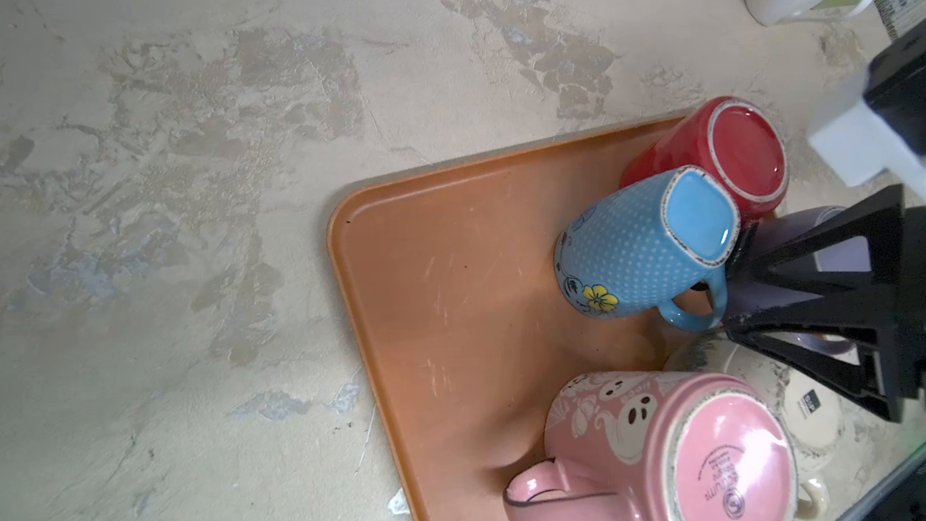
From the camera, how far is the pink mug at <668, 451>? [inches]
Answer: 6.4 in
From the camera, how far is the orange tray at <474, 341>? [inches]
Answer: 10.4 in
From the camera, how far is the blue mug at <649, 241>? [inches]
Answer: 8.3 in
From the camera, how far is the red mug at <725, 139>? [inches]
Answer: 10.1 in
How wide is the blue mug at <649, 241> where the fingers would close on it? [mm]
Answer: 109 mm
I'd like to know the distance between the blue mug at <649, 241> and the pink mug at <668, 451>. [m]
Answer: 0.101 m
